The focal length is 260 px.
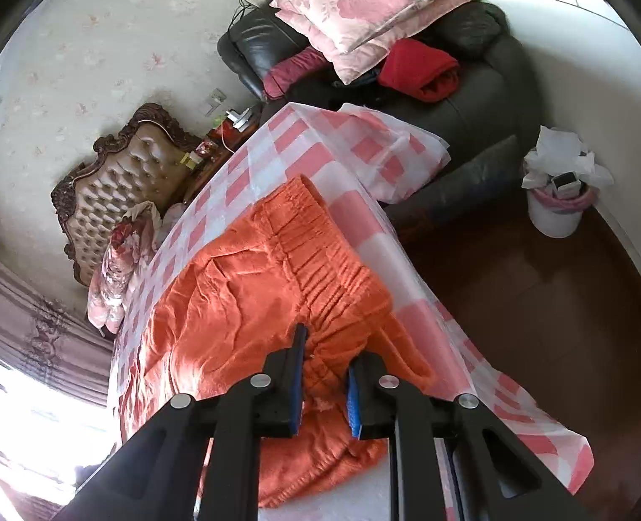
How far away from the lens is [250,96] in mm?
1213

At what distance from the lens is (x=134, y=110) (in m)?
1.060

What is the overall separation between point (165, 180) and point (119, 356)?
123.3cm

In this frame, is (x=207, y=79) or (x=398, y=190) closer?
(x=398, y=190)

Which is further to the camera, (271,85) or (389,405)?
(271,85)

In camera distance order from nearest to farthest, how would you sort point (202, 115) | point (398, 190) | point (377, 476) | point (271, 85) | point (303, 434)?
1. point (377, 476)
2. point (303, 434)
3. point (398, 190)
4. point (271, 85)
5. point (202, 115)

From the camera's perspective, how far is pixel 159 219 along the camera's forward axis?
143.9 cm

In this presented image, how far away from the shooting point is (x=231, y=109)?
1246 mm

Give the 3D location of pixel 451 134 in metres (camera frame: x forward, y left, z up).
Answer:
(0.517, -0.314, 0.308)

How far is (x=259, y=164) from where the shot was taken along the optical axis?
13.93 inches

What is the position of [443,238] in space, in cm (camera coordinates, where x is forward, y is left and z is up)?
(84.1, -43.1, 7.9)

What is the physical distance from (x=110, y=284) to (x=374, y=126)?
5.338ft

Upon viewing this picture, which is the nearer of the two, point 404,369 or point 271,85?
point 404,369

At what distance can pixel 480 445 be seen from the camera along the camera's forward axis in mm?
45

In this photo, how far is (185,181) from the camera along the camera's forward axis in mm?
1430

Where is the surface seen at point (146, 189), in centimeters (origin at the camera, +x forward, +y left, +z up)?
(142.2, 117.4, 48.5)

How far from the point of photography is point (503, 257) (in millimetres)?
675

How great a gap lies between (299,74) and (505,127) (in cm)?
67.2

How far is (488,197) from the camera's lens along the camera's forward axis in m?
0.698

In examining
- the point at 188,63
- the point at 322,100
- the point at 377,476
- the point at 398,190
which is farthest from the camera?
the point at 188,63

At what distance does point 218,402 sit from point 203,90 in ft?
5.183

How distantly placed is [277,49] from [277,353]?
111.1cm

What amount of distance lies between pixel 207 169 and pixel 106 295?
43.09 inches
